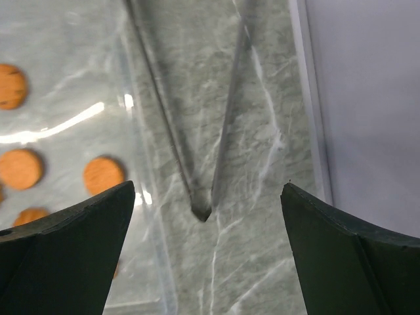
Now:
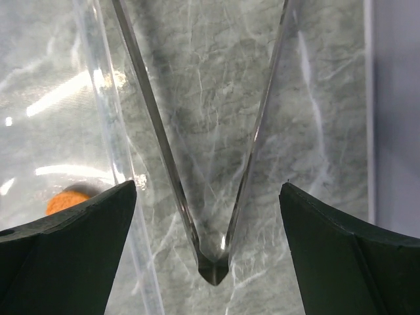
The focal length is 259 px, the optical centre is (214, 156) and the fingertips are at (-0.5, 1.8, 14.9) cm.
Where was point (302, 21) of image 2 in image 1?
[253, 39]
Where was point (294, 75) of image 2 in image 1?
[251, 73]
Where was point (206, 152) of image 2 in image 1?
[195, 128]
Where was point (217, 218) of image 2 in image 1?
[204, 176]
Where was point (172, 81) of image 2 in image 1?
[170, 80]
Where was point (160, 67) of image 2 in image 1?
[162, 71]
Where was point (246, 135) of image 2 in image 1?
[221, 115]
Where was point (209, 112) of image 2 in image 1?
[196, 100]
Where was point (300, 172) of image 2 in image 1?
[261, 140]
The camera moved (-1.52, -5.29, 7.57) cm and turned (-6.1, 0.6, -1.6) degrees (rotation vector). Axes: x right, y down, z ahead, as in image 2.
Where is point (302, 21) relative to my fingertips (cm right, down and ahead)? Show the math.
In image 1: (253, 39)
Lens distortion: small
Corrected for the turn = (253, 39) rotated by (6.1, -0.6, 1.6) degrees = (256, 5)
Disparity in x = 256 - 302 = -46 px
Pixels from centre = 256 - 214 = 42 px
Depth = (focal length * move right - pixels from centre * move ahead) / disparity = (259 * (-1.52) - 42 * 7.57) / (-46) = (-393.68 - 317.94) / (-46) = -711.62 / (-46) = 15.5 cm
Right of the camera = (x - centre x) * depth / focal length = (302 - 214) * 15.5 / 259 = 5.3 cm
Down from the camera = (y - centre y) * depth / focal length = (21 - 156) * 15.5 / 259 = -8.1 cm
Offset = (right, down, depth) - fingertips = (5.3, -8.1, 15.5) - (-0.5, 1.8, 14.9) = (5.8, -9.9, 0.6) cm
Between the fingers? no
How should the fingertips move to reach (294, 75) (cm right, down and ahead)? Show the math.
In image 1: (251, 73)
Lens distortion: small
Corrected for the turn = (251, 73) rotated by (6.1, -0.6, 1.6) degrees = (252, 43)
Disparity in x = 252 - 294 = -42 px
Pixels from centre = 252 - 214 = 38 px
Depth = (focal length * move right - pixels from centre * move ahead) / disparity = (259 * (-1.52) - 38 * 7.57) / (-42) = (-393.68 - 287.66) / (-42) = -681.34 / (-42) = 16.2 cm
Right of the camera = (x - centre x) * depth / focal length = (294 - 214) * 16.2 / 259 = 5.0 cm
Down from the camera = (y - centre y) * depth / focal length = (75 - 156) * 16.2 / 259 = -5.1 cm
Offset = (right, down, depth) - fingertips = (5.0, -5.1, 16.2) - (-0.5, 1.8, 14.9) = (5.5, -6.9, 1.3) cm
Between the fingers? no
